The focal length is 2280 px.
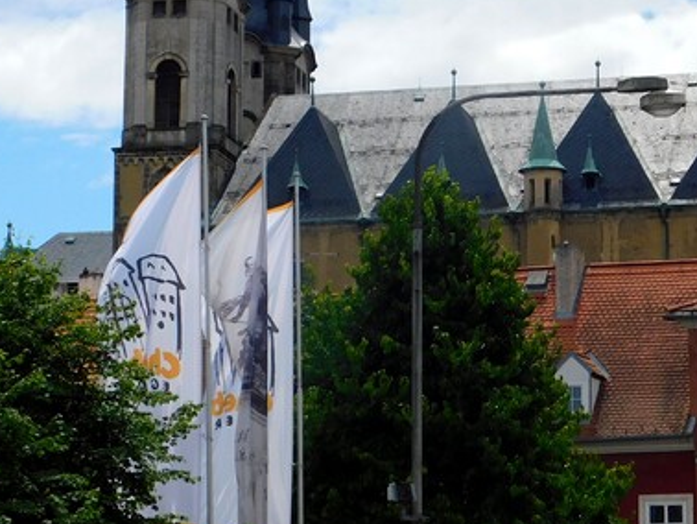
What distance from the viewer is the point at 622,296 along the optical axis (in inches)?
2215

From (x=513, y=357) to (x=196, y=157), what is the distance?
1298cm

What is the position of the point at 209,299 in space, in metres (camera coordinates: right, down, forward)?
(-1.96, 0.53, 32.35)

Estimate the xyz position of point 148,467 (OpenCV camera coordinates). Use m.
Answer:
(-2.64, 2.72, 30.55)

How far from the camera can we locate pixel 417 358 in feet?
94.4

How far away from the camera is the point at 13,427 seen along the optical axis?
28.9 metres

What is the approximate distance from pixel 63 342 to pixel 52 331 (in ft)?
0.90

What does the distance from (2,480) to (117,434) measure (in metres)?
2.19

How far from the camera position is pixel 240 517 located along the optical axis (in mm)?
33117

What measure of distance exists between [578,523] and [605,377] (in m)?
11.9

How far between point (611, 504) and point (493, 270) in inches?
197

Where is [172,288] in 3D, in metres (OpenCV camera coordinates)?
(-2.39, 0.36, 31.30)

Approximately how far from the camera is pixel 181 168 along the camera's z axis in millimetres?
31821

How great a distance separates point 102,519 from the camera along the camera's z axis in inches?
1163

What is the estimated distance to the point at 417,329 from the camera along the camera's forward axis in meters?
29.2

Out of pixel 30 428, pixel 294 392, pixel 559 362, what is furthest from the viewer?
pixel 559 362

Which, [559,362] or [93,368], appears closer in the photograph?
[93,368]

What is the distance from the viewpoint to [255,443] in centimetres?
3310

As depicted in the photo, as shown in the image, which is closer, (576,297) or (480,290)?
(480,290)

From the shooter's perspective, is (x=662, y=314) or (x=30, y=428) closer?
(x=30, y=428)

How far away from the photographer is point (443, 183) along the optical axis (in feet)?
147

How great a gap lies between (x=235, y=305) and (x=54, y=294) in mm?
2630

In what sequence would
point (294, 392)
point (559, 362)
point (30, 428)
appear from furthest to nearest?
point (559, 362) > point (294, 392) > point (30, 428)
